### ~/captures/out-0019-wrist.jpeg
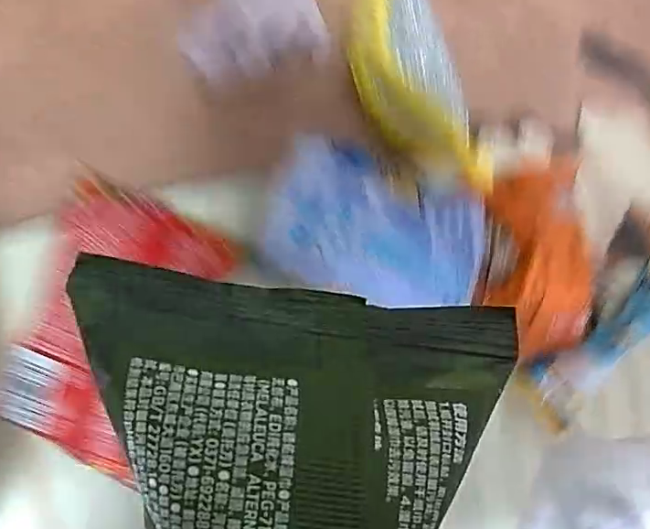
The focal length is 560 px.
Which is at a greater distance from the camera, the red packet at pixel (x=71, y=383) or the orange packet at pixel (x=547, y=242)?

the orange packet

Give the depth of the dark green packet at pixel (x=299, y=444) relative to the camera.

84 mm

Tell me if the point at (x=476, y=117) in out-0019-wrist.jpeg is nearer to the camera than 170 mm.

nope

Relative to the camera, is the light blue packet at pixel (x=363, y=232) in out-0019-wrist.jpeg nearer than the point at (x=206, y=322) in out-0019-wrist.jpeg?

nope

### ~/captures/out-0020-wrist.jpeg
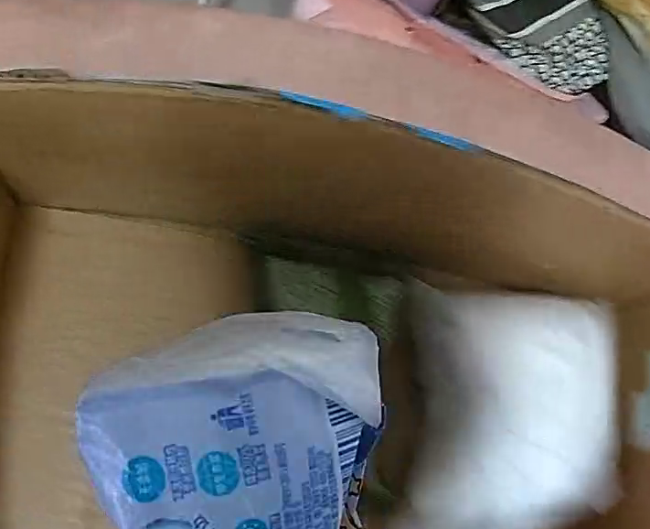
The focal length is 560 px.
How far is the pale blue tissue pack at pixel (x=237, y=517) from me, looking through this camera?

83 mm

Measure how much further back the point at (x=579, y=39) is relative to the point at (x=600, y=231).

638 mm

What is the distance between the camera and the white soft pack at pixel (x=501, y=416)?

216 mm

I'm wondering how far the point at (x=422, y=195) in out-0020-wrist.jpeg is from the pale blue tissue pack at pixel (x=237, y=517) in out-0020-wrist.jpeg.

155 mm

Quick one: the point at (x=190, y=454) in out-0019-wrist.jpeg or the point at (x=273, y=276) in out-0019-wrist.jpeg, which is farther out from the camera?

the point at (x=273, y=276) in out-0019-wrist.jpeg

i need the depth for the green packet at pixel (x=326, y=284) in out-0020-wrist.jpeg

232 mm

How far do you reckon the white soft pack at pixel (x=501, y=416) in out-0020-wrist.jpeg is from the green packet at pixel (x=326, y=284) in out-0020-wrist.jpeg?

90 mm

